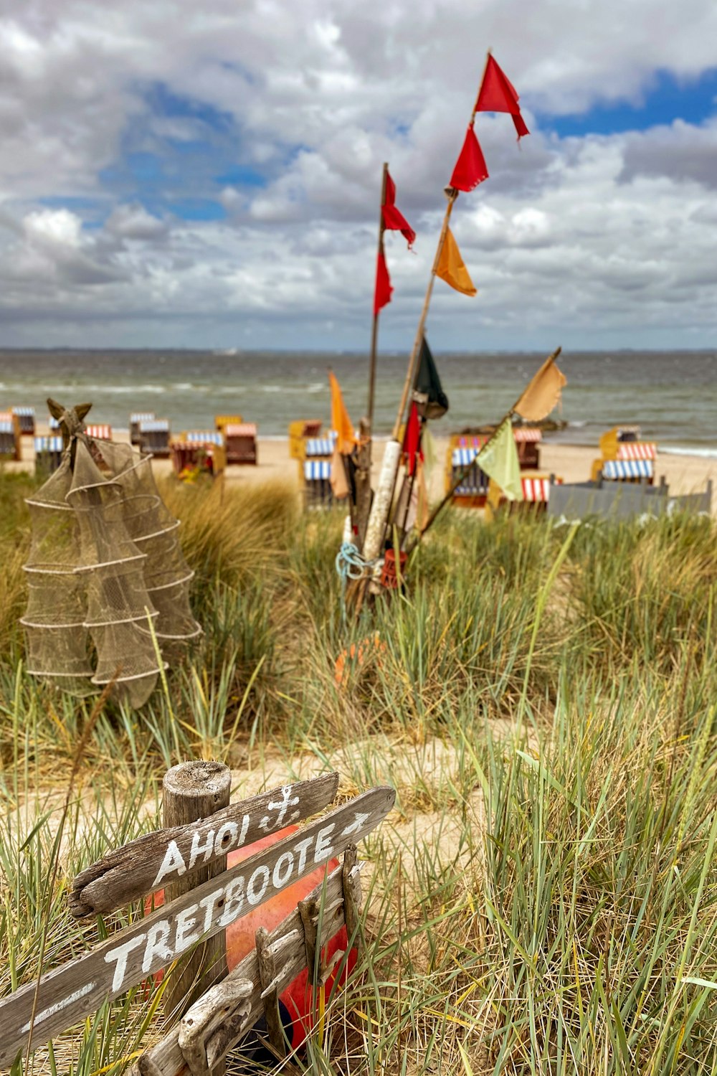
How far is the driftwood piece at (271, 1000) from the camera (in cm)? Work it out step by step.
Endpoints: (260, 927), (279, 1055)
True size ≈ 31.5 cm
Apparent size = √((279 − 260)² + (1055 − 927)²) = 129 px
Focal length ≈ 780 px
Distance from the camera = focal length × true size ÷ apparent size = 780 × 31.5 ÷ 129 = 190.5 cm
